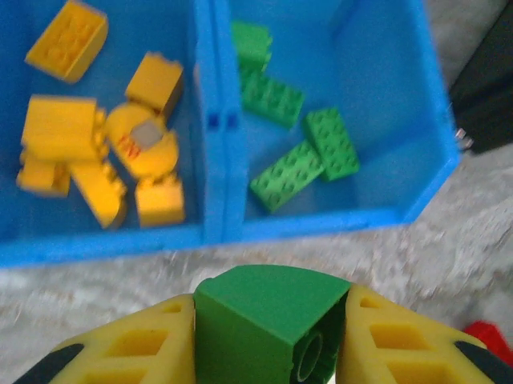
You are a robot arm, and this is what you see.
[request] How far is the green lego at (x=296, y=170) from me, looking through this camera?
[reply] Its depth is about 27 centimeters.
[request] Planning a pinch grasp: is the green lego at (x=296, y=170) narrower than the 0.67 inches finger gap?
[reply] no
